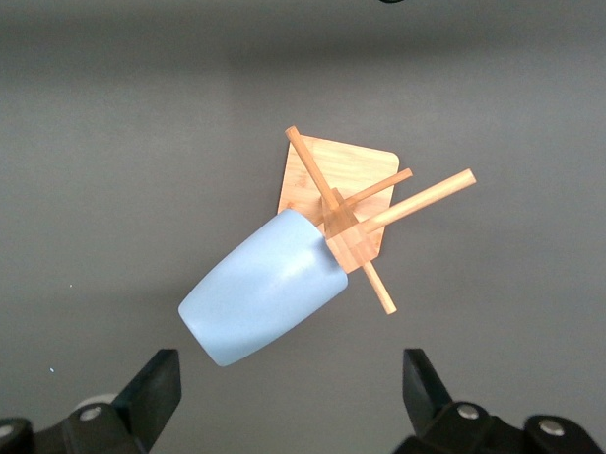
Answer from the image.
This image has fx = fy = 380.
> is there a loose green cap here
Nope
> Let me know the depth of the surface at column 439, row 423.
~100 millimeters
> In the actual world, the surface at column 133, row 368 is how far from the cup near column 267, row 298?
~492 millimeters
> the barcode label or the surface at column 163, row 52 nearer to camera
This photo doesn't show any barcode label.
